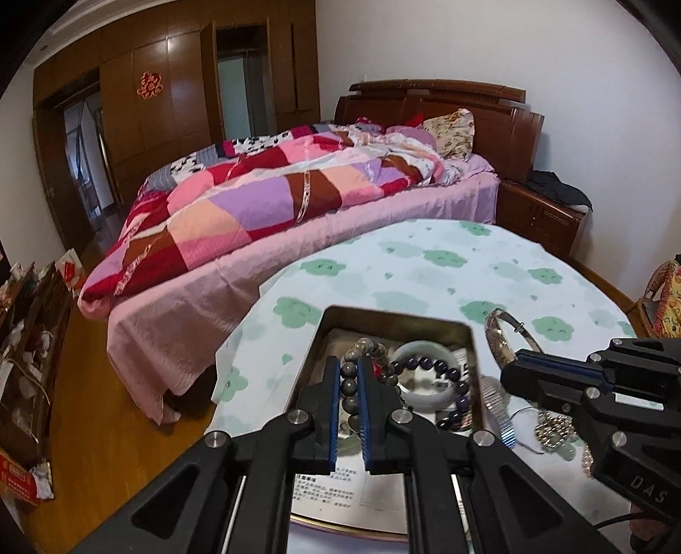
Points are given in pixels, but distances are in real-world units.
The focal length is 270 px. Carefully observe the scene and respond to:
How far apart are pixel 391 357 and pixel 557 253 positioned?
1.431 metres

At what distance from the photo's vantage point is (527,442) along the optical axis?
6.54 inches

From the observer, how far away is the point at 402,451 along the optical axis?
6.4cm

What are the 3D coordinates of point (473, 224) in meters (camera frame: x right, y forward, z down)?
(0.259, 0.471, -0.105)

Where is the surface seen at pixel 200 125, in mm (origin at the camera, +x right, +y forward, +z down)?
(-1574, 2362, -1738)

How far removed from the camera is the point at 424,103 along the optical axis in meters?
1.646

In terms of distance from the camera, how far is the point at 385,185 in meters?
1.039

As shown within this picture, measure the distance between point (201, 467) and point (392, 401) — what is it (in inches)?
2.65

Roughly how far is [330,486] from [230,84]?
4188mm

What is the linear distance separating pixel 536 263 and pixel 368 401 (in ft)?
1.477

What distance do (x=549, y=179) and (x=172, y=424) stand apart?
225.4 centimetres

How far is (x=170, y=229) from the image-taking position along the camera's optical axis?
0.695 metres

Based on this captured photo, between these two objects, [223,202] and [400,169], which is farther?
[400,169]

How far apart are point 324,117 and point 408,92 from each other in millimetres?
1594

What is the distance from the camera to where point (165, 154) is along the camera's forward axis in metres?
2.287

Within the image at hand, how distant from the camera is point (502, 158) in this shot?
1.294 m

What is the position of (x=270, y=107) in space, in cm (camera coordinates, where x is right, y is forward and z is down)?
(-82.2, 262.8, -201.0)

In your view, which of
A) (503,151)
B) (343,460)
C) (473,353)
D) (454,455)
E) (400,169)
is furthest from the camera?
(503,151)

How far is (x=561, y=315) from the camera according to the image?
0.284 metres

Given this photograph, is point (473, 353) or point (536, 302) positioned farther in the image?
point (536, 302)

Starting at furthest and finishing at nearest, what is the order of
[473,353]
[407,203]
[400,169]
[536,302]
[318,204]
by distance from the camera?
[400,169], [407,203], [318,204], [536,302], [473,353]

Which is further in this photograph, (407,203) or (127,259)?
(407,203)

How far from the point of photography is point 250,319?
1.016 ft
